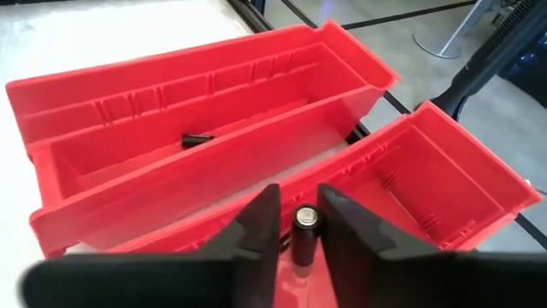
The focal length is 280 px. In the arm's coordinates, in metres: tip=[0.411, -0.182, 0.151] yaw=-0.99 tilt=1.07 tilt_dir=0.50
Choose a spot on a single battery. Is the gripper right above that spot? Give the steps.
Single battery: at (305, 224)
Where the gripper would land: (260, 292)
Offset right in the picture: about 0.000 m
Offset up in the picture: about -0.013 m, after correcting for the viewing angle (in raw pixels, the point is above the landing spot)
Picture right, in the arm's axes = (cos(yaw), sin(yaw)) = (cos(-0.99), sin(-0.99)) = (0.549, -0.836)
Picture up, in the arm's axes = (-sin(yaw), cos(yaw)) = (0.836, 0.549)
Move = offset right * picture right + offset up * picture up = 0.000 * (0.549, -0.836) + (-0.013) * (0.836, 0.549) = (-0.011, -0.007) m
New position = tip + move = (0.411, -0.182) + (-0.011, -0.007) = (0.400, -0.189) m
Distance to move = sqrt((-0.011)^2 + (-0.007)^2) = 0.013 m
Lined up (within 0.02 m)? 0.013 < 0.02, so yes
